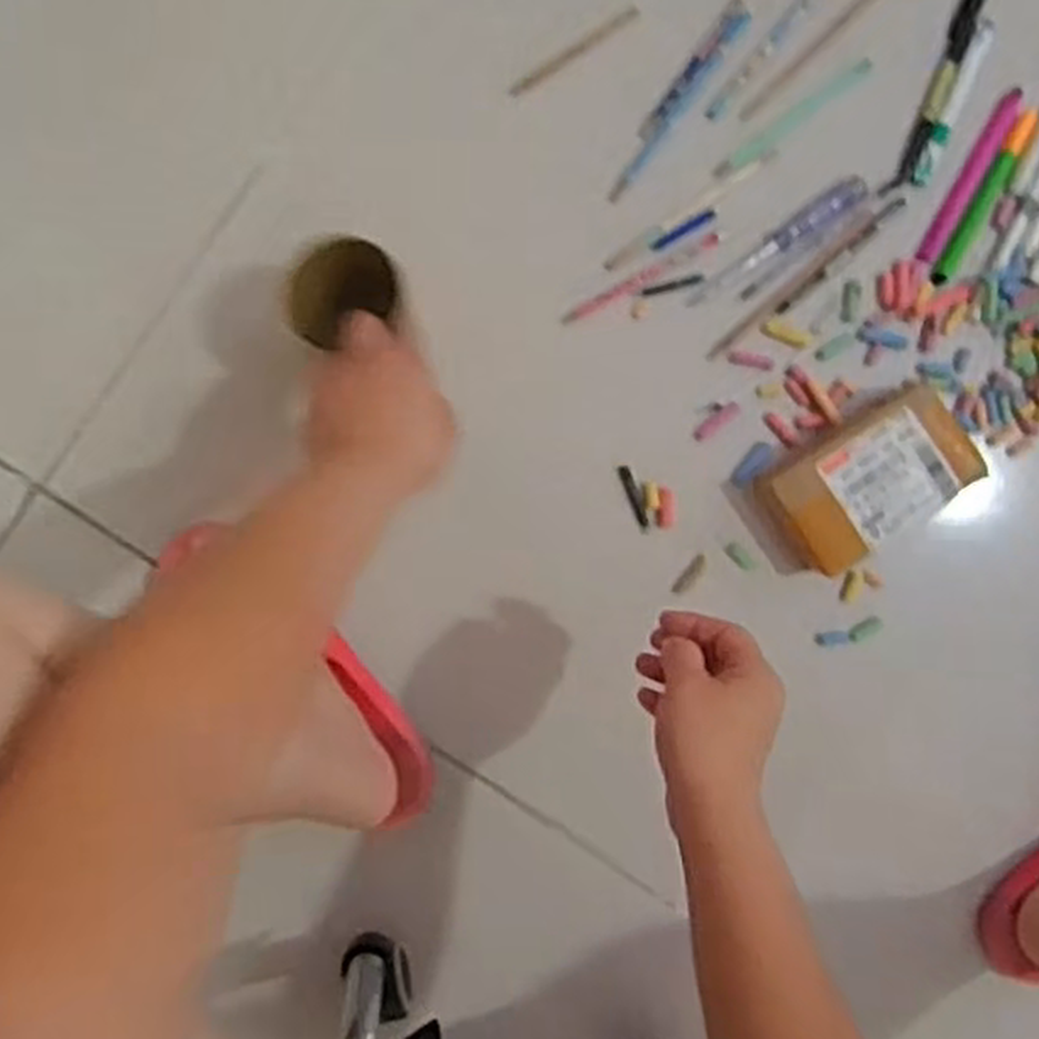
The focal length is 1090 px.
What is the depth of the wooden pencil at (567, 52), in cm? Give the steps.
Edges: (509, 95), (638, 8)
Real size across the line of sight ≈ 11.2 cm
Apparent size = √((638 − 509)² + (95 − 8)²) = 156 px
Distance = focal length × real size ÷ apparent size = 1090 × 11.2 ÷ 156 = 78.3 cm
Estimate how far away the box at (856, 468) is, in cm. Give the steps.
Edges: (777, 537), (958, 422)
Real size across the line of sight ≈ 15.3 cm
Apparent size = √((958 − 777)² + (537 − 422)²) = 214 px
Distance = focal length × real size ÷ apparent size = 1090 × 15.3 ÷ 214 = 77.9 cm
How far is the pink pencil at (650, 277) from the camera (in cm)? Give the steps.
Edges: (561, 323), (719, 235)
Real size across the line of sight ≈ 13.1 cm
Apparent size = √((719 − 561)² + (323 − 235)²) = 181 px
Distance = focal length × real size ÷ apparent size = 1090 × 13.1 ÷ 181 = 78.9 cm
